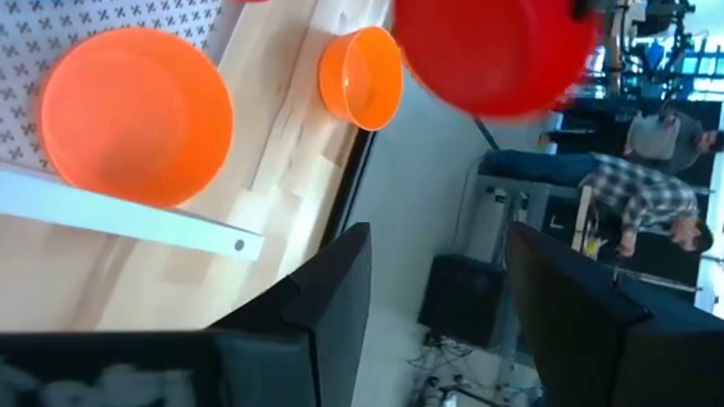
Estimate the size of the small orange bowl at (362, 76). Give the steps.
True size ≈ 11.3 cm
Edge pixels: (360, 30), (360, 127)
Apparent size = 127 - 30 = 97 px
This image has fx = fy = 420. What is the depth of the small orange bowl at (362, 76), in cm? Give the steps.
Depth = focal length × true size / apparent size = 420 × 11.3 / 97 = 48.9 cm
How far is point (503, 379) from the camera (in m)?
3.57
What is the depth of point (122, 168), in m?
0.30
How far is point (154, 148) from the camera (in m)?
0.32
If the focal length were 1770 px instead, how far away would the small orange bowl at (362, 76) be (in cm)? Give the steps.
Depth = focal length × true size / apparent size = 1770 × 11.3 / 97 = 206.2 cm
